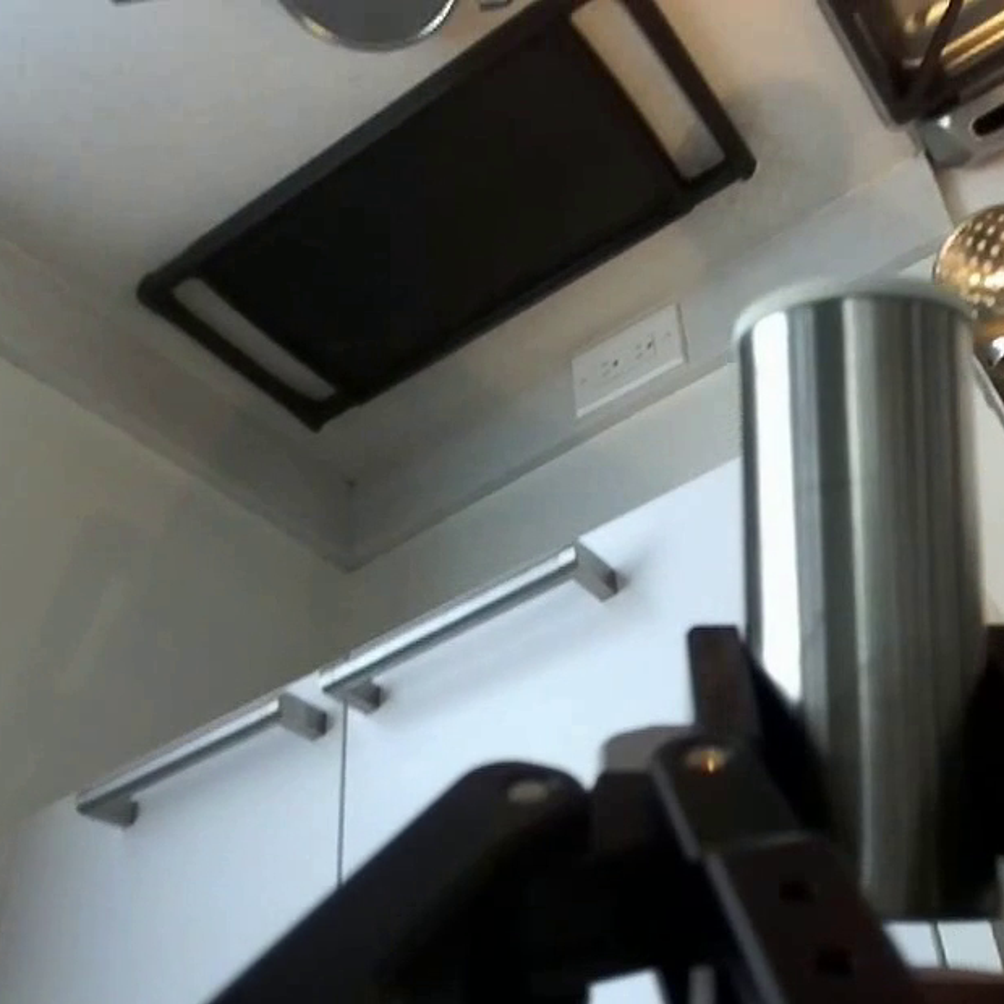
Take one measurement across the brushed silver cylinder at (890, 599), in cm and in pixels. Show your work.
Physical size: about 3.0 cm
Endpoints: (744, 606), (984, 595)
Size in the image = sqrt((984 - 744)^2 + (606 - 595)^2) = 240 px
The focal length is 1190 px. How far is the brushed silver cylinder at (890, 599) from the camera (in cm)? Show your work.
Depth = focal length * physical size / size in the image = 1190 * 3.0 / 240 = 14.9 cm
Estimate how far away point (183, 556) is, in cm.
107.9
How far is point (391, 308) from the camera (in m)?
1.100
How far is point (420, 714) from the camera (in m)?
0.626
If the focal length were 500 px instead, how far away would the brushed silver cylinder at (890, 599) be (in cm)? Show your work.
Depth = focal length * physical size / size in the image = 500 * 3.0 / 240 = 6.2 cm
